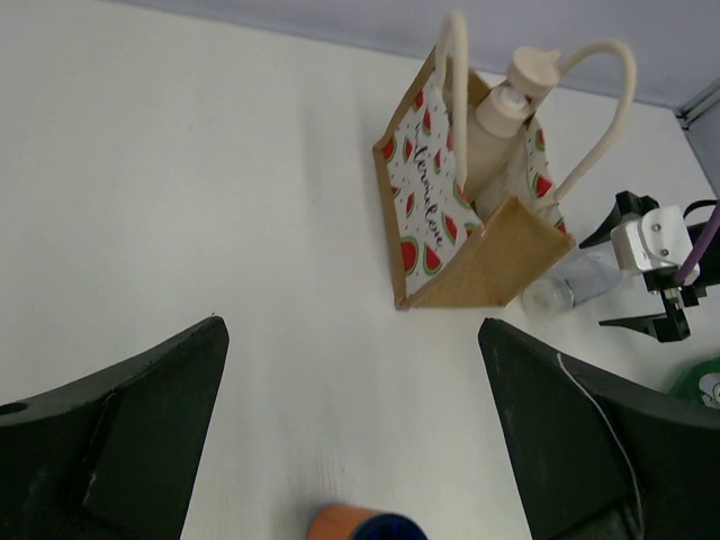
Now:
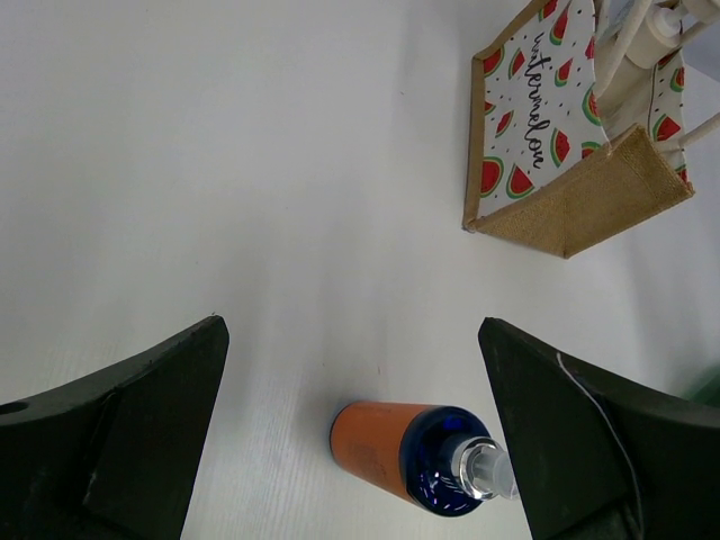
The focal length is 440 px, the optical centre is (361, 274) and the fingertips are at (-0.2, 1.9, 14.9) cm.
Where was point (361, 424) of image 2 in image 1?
[322, 535]
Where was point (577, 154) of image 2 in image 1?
[463, 234]
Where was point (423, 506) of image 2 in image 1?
out of view
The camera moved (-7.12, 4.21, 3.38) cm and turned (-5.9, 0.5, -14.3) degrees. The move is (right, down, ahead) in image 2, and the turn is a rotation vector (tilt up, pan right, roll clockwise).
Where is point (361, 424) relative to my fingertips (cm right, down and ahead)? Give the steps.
Same point in image 1: (322, 535)
Lens distortion: small
With the camera's turn undone = (322, 535) rotated by (5.9, -0.5, 14.3) degrees = (266, 461)
Parallax in x = 266 - 361 = -95 px
Pixels from centre = 266 - 361 = -95 px
Depth = (focal length × move right - pixels from centre × move ahead) / parallax = (440 × (-7.12) - (-95) × 3.38) / (-95) = (-3132.8 - (-321.1)) / (-95) = -2811.7 / (-95) = 29.6 cm
Right of the camera = (x - centre x) × depth / focal length = (361 - 361) × 29.6 / 440 = 0.0 cm
Down from the camera = (y - centre y) × depth / focal length = (424 - 274) × 29.6 / 440 = 10.1 cm
Offset = (right, down, depth) - fingertips = (0.0, 10.1, 29.6) - (-0.2, 1.9, 14.9) = (0.2, 8.2, 14.7) cm
Would the fingertips close on that exact spot? no
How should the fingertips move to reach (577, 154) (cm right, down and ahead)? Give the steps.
Same point in image 1: (463, 234)
Lens distortion: small
With the camera's turn undone = (463, 234) rotated by (5.9, -0.5, 14.3) degrees = (473, 215)
Parallax in x = 473 - 577 = -104 px
Pixels from centre = 473 - 361 = 112 px
Depth = (focal length × move right - pixels from centre × move ahead) / parallax = (440 × (-7.12) - 112 × 3.38) / (-104) = (-3132.8 - 378.56) / (-104) = -3511.36 / (-104) = 33.8 cm
Right of the camera ≈ 16.8 cm
Down from the camera ≈ -9.3 cm
Offset = (right, down, depth) - fingertips = (16.8, -9.3, 33.8) - (-0.2, 1.9, 14.9) = (17.0, -11.2, 18.9) cm
Would the fingertips close on that exact spot? no
